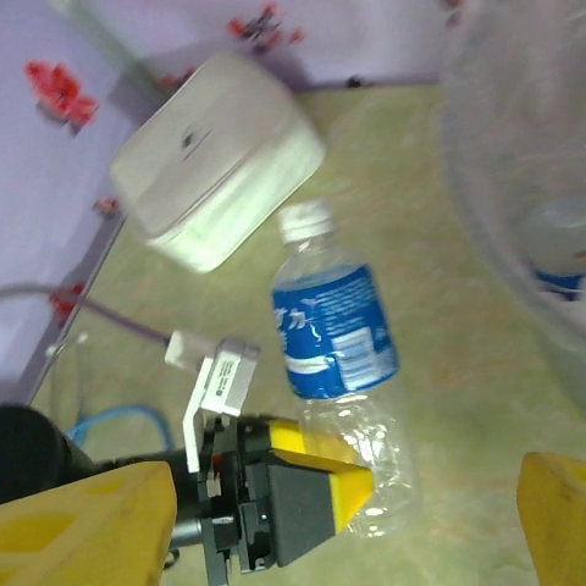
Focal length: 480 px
Operator: how far is the bottle at (340, 353) in front of gripper along the direction its pointing
A: 31.1cm
B: 16.2cm
Robot: B
